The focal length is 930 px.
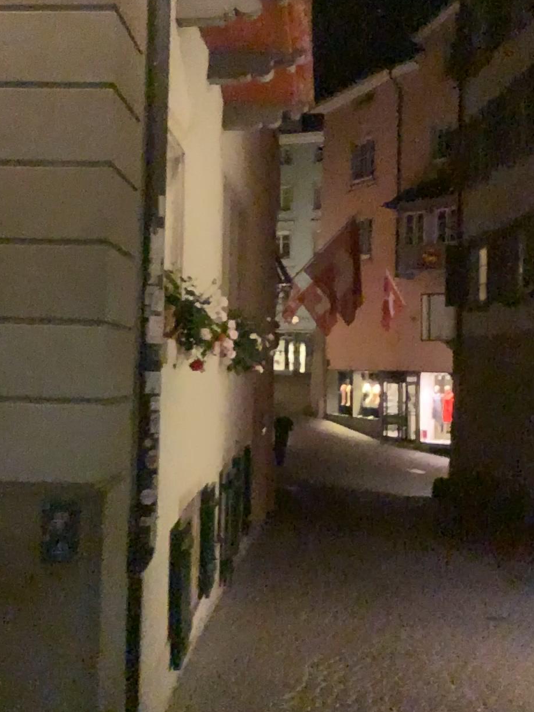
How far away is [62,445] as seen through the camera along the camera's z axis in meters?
3.63

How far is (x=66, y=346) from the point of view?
11.9 feet

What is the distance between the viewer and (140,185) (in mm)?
3896

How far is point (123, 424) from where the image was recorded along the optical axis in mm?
3646

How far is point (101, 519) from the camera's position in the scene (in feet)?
11.7

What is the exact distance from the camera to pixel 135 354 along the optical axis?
4.00 m

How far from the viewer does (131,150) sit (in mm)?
3620

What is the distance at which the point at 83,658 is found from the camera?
3.56m

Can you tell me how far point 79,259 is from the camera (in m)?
3.61
